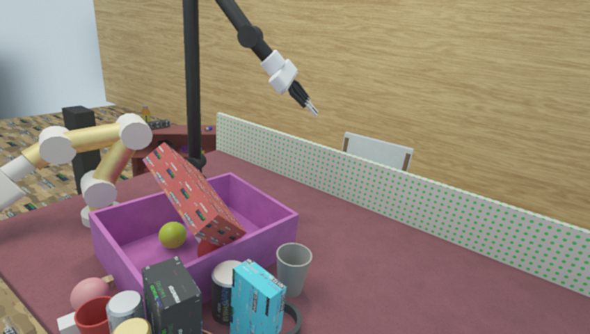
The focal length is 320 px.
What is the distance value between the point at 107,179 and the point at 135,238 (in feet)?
0.57

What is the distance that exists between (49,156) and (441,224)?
111.6cm

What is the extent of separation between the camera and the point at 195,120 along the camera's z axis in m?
1.04

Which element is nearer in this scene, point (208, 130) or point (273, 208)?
point (273, 208)

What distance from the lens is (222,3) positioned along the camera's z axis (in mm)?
859

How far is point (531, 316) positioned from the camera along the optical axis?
30.07 inches

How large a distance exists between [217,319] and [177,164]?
327 mm

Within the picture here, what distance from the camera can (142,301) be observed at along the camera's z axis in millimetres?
525

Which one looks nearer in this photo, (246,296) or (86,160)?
(246,296)

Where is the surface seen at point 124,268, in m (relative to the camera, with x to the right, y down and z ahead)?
(-0.329, 0.196, 0.621)

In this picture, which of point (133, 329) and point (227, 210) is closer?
point (133, 329)

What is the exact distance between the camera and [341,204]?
114.9 centimetres

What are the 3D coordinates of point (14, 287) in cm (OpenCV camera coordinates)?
(-59.4, 25.5, 67.9)

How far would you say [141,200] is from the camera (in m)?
0.82

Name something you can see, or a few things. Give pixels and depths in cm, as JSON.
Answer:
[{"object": "ball", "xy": [88, 291], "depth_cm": 61.5}, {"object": "box", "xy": [193, 197], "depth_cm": 64.4}, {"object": "cube", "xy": [67, 325], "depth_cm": 58.2}, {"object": "cup", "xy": [291, 272], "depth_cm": 69.1}]

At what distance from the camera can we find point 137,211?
82.2 cm

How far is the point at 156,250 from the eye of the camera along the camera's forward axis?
82.3cm

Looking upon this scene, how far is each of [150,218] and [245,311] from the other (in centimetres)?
43.9
